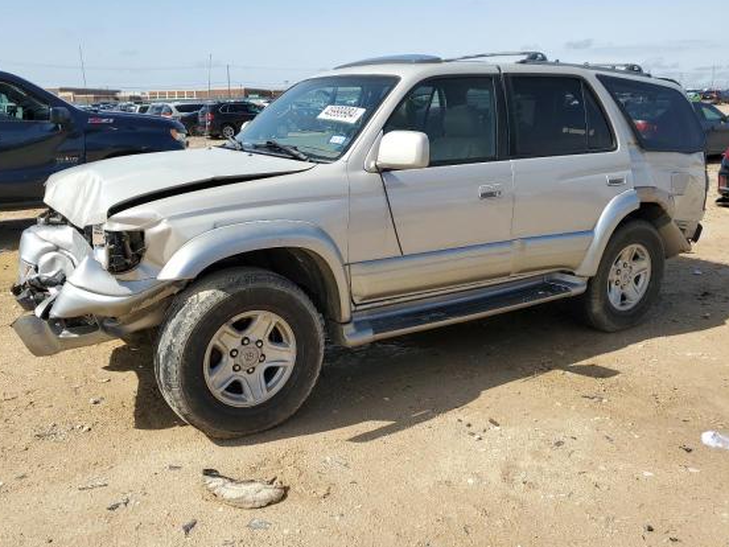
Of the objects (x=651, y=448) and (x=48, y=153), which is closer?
(x=651, y=448)

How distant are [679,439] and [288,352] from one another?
6.97 ft

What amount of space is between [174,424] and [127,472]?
0.49m

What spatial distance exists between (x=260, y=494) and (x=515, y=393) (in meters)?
1.80

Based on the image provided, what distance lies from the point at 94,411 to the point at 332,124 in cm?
212

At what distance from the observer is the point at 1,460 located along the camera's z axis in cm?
328

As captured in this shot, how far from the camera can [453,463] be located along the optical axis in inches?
134

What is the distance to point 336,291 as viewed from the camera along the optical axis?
371 centimetres

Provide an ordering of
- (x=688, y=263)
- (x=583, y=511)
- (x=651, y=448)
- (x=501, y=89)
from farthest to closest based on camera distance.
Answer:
(x=688, y=263)
(x=501, y=89)
(x=651, y=448)
(x=583, y=511)

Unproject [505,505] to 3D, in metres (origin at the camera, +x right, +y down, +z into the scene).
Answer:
(0.62, 1.03, 3.08)

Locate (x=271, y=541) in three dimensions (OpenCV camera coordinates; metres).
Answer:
(-0.38, 1.08, 2.78)

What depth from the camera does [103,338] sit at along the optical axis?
131 inches

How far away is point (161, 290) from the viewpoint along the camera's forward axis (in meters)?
3.26

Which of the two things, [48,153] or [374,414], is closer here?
[374,414]

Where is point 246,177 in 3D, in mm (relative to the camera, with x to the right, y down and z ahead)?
(-610, -494, 3509)

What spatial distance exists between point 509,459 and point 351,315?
112 cm

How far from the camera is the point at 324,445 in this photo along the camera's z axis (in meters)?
3.50

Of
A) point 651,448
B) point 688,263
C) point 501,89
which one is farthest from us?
point 688,263

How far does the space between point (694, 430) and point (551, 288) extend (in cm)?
129

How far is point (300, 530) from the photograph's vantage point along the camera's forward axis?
9.34ft

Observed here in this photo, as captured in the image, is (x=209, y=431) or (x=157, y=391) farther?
(x=157, y=391)

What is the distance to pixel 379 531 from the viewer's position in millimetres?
2857

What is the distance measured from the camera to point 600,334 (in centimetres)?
526
